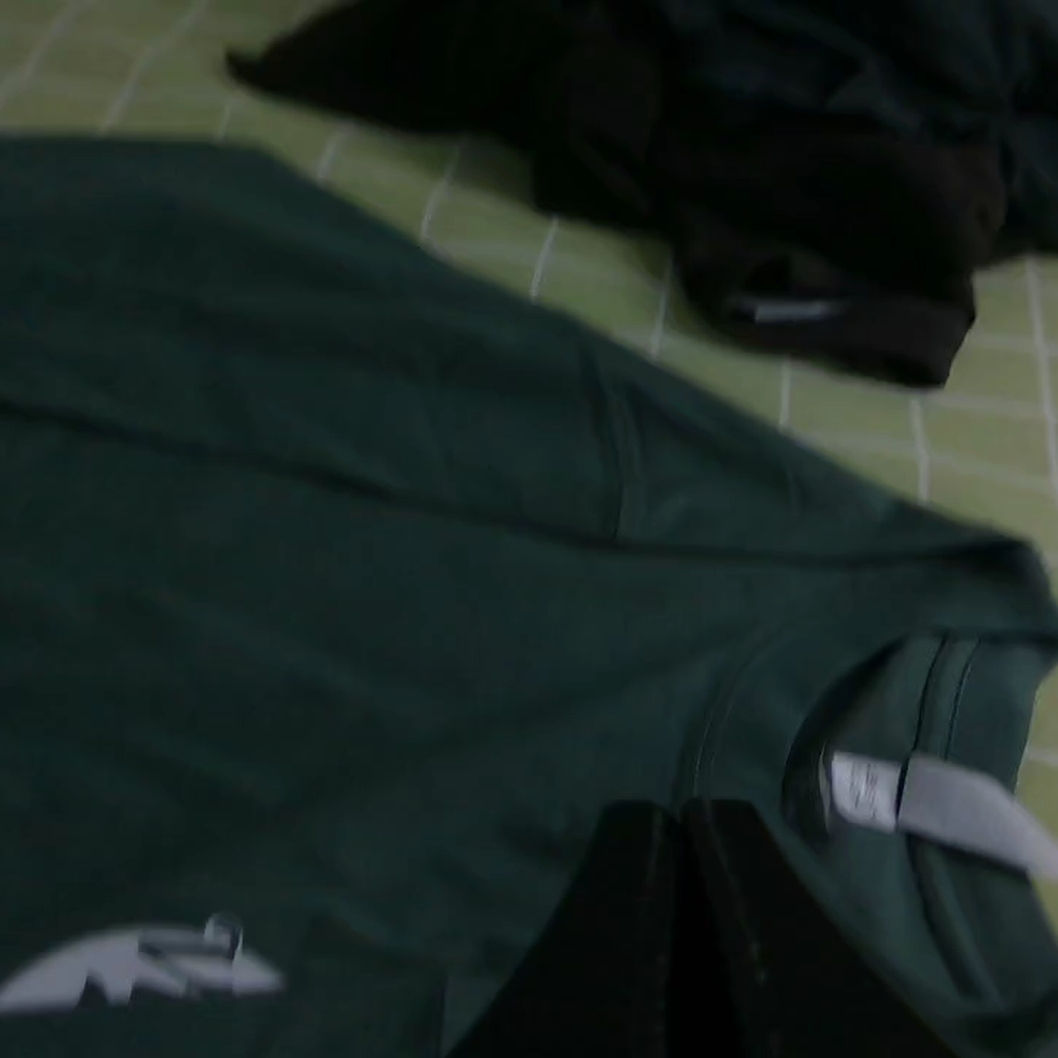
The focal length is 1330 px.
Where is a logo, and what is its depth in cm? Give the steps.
Position in the image: (168, 960)
Edge pixels: (15, 974), (253, 953)
Apparent span = sqrt((253 - 15)^2 + (974 - 953)^2) = 239 px
Real span ≈ 5.5 cm
Depth = focal length * real span / apparent span = 1330 * 5.5 / 239 = 30.6 cm
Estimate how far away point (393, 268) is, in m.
0.50
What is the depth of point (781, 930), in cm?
9.0
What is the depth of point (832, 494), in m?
0.45
